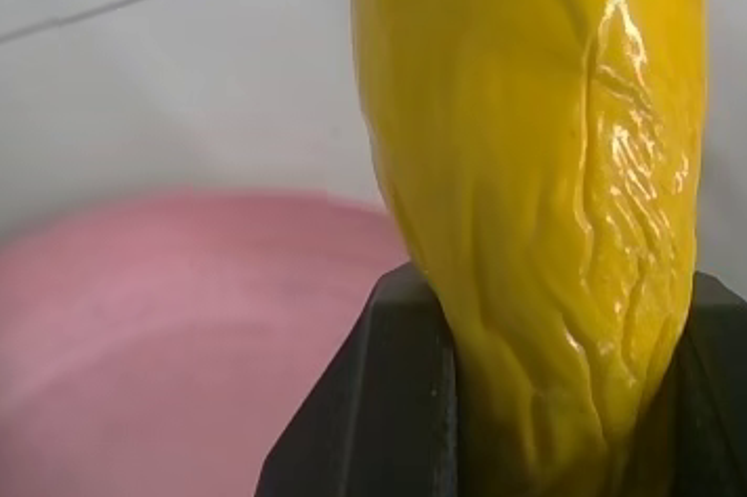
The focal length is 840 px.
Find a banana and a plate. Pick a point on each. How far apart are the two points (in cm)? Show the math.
Banana: pixel (538, 128), depth ≈ 6.5 cm
Plate: pixel (43, 422), depth ≈ 17.1 cm
Gap across the image ≈ 10.5 cm
Depth gap = 17.1 - 6.5 = 10.6 cm
Distance = √(gap across the image² + depth gap²) = √(10.5² + 10.6²) = 14.9 cm
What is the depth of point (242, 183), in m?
0.224
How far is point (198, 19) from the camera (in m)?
0.252
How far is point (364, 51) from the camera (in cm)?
7.5
